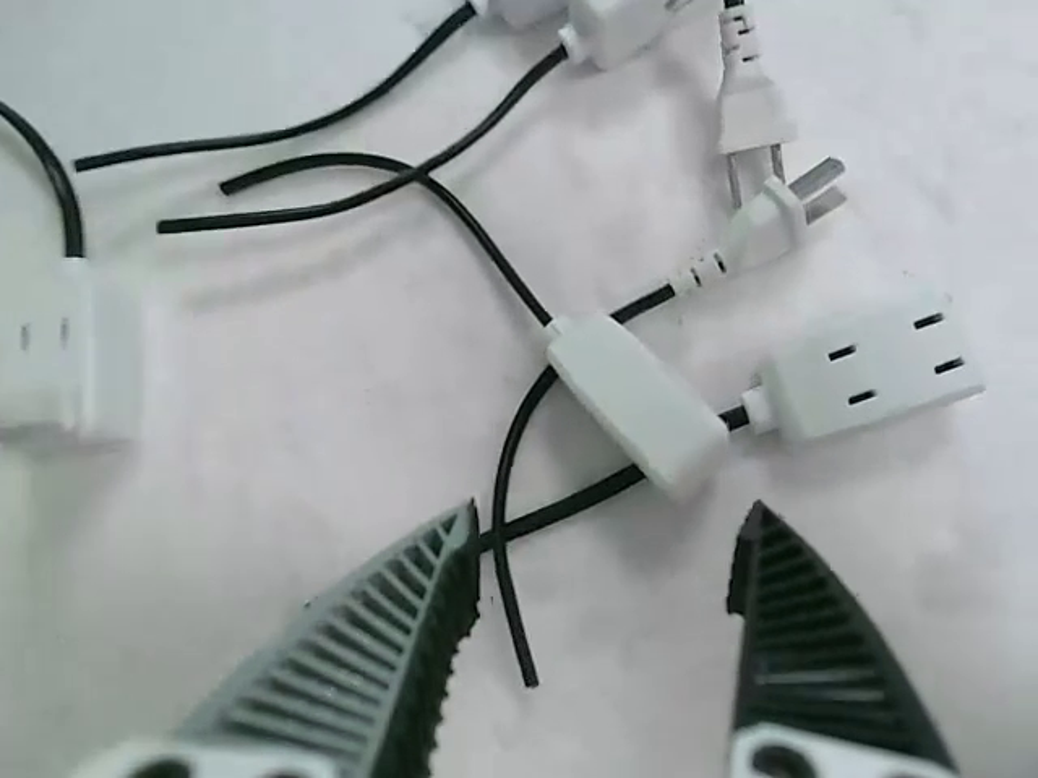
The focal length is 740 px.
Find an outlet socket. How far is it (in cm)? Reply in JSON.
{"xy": [875, 370], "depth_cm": 18.4}
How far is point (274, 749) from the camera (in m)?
0.081
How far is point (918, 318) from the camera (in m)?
0.183
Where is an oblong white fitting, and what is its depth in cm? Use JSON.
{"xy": [636, 399], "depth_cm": 18.6}
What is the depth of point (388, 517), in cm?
19.3
